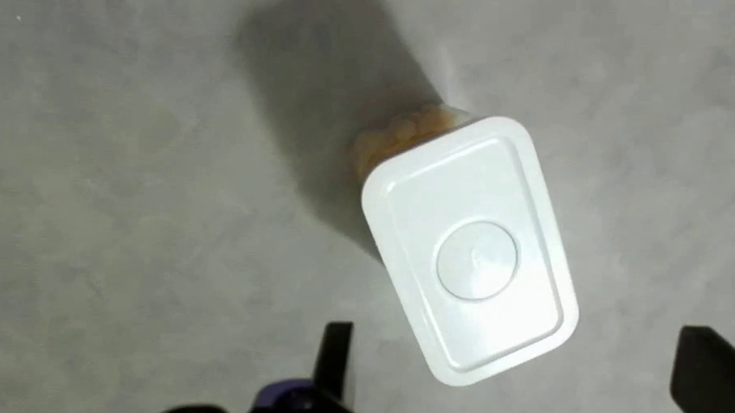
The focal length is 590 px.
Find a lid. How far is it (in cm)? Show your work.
Position in the image: (457, 205)
Edges: (394, 285), (554, 218)
Span in pixels = √((554 − 394)² + (285 − 218)²) = 173 px
Actual span ≈ 10.6 cm
Distance = focal length × actual span ÷ span in pixels = 590 × 10.6 ÷ 173 = 36.2 cm
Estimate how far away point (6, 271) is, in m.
0.474
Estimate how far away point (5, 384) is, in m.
0.510
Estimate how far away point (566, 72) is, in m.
0.490
